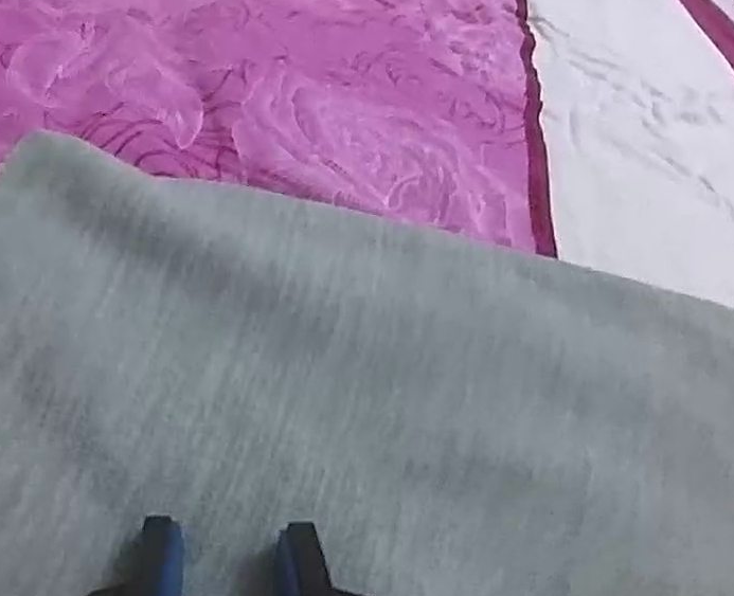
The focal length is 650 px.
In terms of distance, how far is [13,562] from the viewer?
0.309ft

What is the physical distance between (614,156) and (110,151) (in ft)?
0.79

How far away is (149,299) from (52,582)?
6.5cm

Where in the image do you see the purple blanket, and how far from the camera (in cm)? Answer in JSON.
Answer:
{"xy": [90, 21], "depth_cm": 21.8}

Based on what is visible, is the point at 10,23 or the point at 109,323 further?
the point at 10,23

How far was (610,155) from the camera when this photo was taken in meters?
0.30

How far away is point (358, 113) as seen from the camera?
9.13 inches

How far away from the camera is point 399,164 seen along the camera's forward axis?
220 mm

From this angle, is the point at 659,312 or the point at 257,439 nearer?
the point at 257,439

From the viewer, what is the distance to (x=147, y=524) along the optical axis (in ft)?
0.35

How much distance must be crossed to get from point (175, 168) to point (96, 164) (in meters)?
0.03

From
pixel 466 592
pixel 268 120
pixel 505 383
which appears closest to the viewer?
pixel 466 592

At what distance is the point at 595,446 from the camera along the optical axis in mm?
160

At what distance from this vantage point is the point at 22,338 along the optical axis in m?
0.12

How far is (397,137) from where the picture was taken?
9.12 inches

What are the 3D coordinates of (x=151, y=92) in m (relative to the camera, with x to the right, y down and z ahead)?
(-0.066, -0.068, 0.194)

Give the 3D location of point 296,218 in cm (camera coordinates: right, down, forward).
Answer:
(-1.8, -2.1, 16.8)

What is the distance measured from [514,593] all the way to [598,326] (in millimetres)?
89
